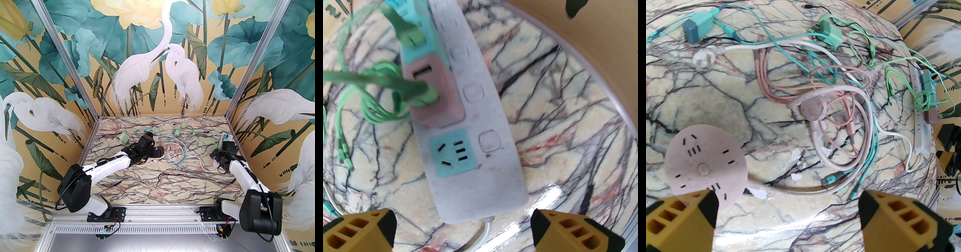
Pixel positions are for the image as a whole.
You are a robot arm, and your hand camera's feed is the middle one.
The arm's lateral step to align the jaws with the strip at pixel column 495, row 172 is 2 centimetres right.
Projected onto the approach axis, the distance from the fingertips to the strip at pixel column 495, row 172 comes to 4 centimetres.
